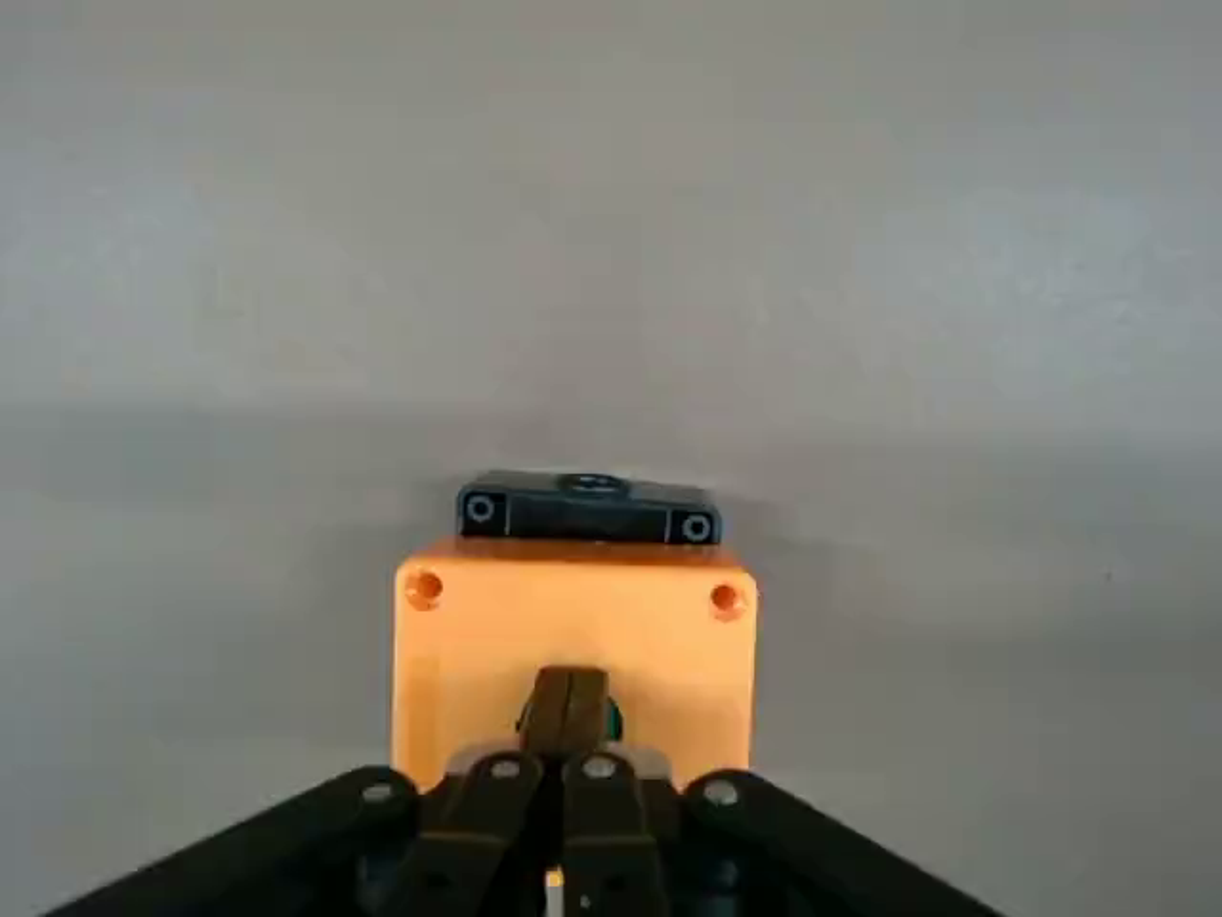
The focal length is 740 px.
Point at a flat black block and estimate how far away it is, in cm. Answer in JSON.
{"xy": [587, 511], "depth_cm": 19.3}
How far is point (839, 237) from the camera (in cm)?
21.3
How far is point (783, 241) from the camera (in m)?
0.214
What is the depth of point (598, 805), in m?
0.099
